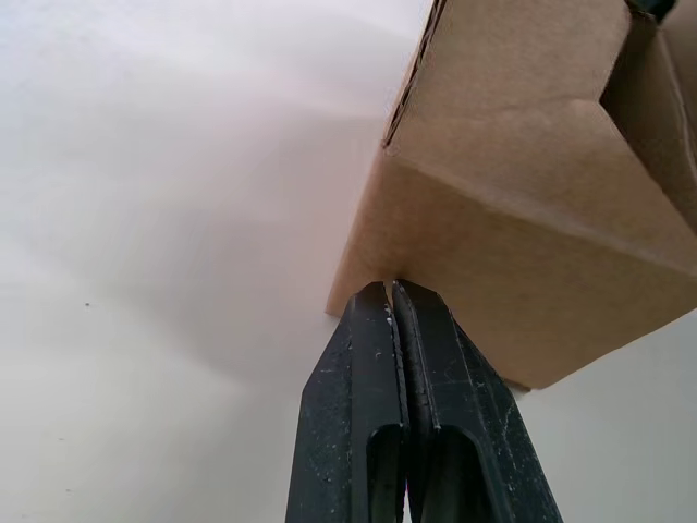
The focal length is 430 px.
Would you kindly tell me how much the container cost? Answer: I'm sorry, but its price can't be told from the photo.
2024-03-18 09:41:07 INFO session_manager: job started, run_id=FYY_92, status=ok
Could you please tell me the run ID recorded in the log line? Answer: FYY_92
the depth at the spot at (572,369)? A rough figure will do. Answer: Roughly 107 mm.
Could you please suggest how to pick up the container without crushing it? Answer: Grip one wall gently.
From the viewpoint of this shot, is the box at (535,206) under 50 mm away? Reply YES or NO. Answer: NO.
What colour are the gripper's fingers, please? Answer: The gripper's fingers are black.
